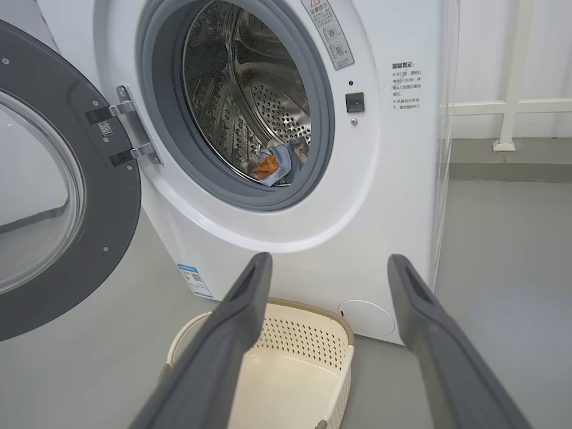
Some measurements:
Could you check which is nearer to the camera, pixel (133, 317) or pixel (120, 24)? Pixel (120, 24)
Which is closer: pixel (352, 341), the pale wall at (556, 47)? Pixel (352, 341)
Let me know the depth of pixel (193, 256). ~0.672 m
